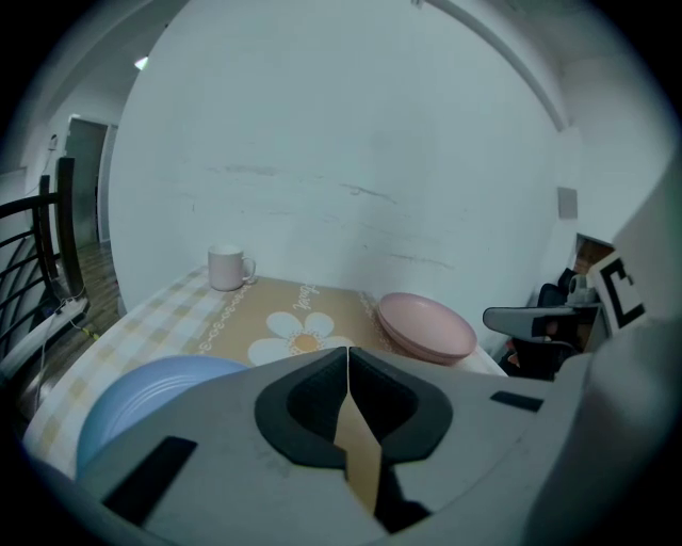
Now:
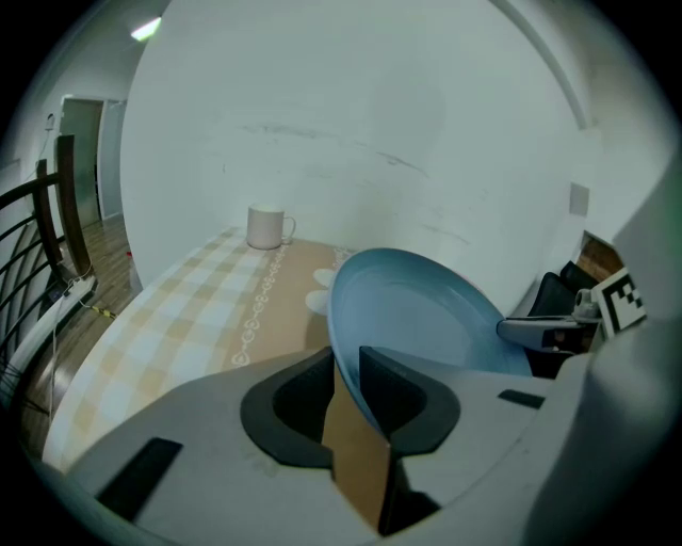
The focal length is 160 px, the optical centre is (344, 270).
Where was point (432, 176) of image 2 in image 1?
[400, 203]
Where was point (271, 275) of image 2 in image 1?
[222, 320]
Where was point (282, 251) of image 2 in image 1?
[243, 292]
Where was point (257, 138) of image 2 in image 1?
[221, 178]
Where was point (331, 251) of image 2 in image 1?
[298, 289]
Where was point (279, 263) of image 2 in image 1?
[234, 307]
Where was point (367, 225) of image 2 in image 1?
[334, 260]
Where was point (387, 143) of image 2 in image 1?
[348, 173]
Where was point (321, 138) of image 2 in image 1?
[280, 175]
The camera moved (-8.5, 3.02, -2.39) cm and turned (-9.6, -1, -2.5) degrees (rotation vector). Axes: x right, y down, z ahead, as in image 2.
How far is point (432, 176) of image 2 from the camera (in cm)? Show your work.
Match in image 1: (400, 203)
Lens distortion: too large to triangulate
Depth by eye ≈ 40.8 cm
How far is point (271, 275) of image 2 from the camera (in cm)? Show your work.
Match in image 1: (222, 320)
Lens distortion: too large to triangulate
Depth by eye ≈ 28.3 cm
